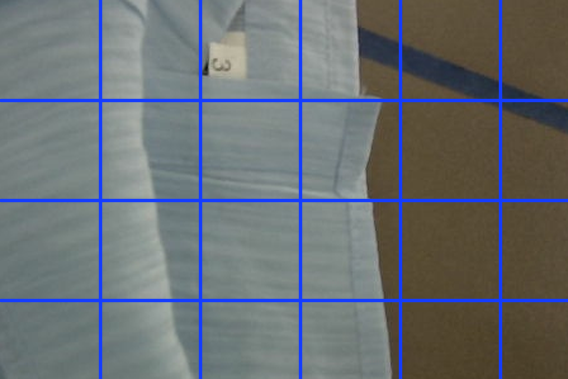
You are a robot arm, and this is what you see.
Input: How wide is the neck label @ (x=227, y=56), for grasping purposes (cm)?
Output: around 1.2 cm
